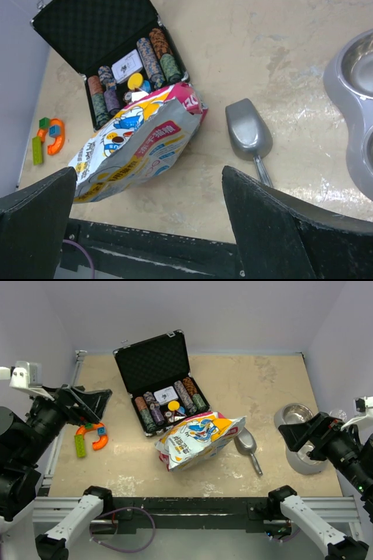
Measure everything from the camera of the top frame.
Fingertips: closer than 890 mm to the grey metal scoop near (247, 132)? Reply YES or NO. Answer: YES
